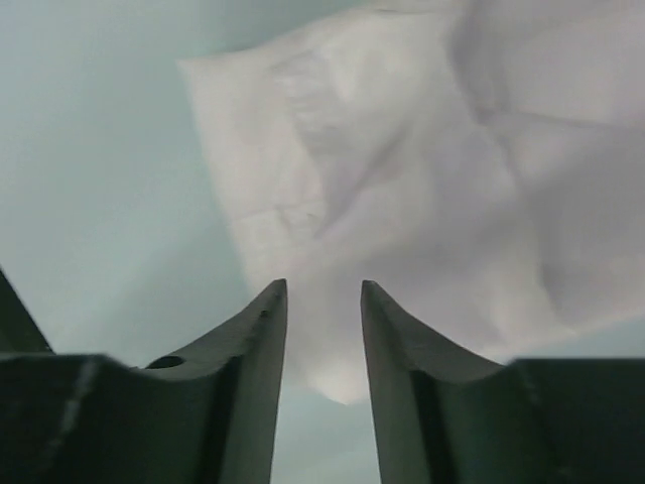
Input: How much distance separates the camera from the spot at pixel 128,229?
(A) 0.611m (B) 0.360m
Output: B
Input: What's the distance from my viewpoint to the spot at pixel 207,31?
(A) 0.322m (B) 0.158m
Output: A
Input: Does the spot at pixel 278,345 or the spot at pixel 352,406 sit farther from the camera?
(A) the spot at pixel 352,406 (B) the spot at pixel 278,345
Output: A
Input: Next: the spot at pixel 507,65 or the spot at pixel 150,237, which is closer to the camera?
(A) the spot at pixel 507,65 (B) the spot at pixel 150,237
Output: A
Input: how far away is the spot at pixel 203,306 from the camera in this shot
(A) 0.350m (B) 0.166m
Output: A
